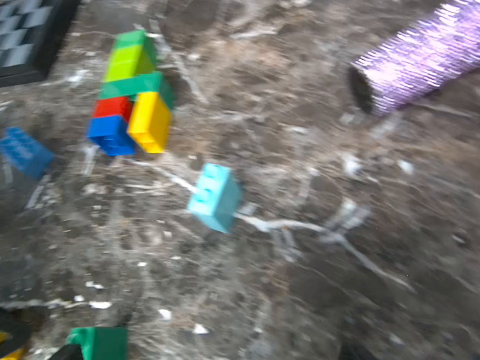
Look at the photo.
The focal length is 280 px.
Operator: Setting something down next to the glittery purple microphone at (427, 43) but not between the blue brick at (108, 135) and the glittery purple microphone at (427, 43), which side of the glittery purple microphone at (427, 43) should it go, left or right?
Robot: right
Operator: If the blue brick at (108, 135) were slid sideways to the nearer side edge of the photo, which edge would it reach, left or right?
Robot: left
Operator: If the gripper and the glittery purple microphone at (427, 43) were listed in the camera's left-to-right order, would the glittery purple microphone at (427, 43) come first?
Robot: no
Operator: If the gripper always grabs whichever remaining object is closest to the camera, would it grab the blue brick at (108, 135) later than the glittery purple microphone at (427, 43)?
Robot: yes
